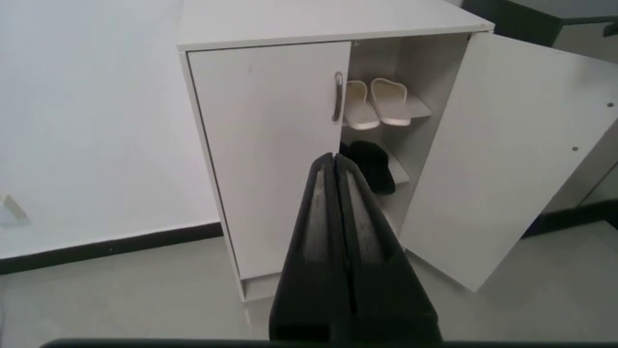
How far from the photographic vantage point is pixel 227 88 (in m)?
0.530

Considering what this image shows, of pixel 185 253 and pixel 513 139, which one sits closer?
pixel 513 139

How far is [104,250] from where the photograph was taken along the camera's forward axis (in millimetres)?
1124

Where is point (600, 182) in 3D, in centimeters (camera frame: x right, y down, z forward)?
(107.6, 1.2, 115.3)

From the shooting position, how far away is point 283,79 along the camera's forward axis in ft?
1.799

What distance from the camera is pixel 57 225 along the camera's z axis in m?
1.018

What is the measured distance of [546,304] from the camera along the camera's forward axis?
44.23 inches

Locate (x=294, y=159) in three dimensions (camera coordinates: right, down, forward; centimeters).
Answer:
(-2.7, -4.0, 68.0)

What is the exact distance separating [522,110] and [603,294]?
103.3 centimetres

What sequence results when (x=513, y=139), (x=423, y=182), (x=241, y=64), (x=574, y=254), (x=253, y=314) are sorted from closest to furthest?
(x=241, y=64) < (x=513, y=139) < (x=423, y=182) < (x=253, y=314) < (x=574, y=254)

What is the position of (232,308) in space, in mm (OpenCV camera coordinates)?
(-251, 433, 1051)

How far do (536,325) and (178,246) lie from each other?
4.250ft

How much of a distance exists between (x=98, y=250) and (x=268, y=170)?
2.748 ft

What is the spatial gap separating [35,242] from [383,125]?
122.1cm

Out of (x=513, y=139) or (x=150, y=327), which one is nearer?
(x=513, y=139)

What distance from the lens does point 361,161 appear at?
37.90 inches

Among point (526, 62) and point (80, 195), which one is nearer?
point (526, 62)

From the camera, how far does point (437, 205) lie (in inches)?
34.32

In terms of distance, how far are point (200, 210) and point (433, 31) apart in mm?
912

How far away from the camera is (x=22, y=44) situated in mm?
683

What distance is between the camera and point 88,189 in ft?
3.145

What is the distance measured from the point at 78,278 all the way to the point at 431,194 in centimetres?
118.9

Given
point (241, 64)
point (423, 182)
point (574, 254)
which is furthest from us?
point (574, 254)
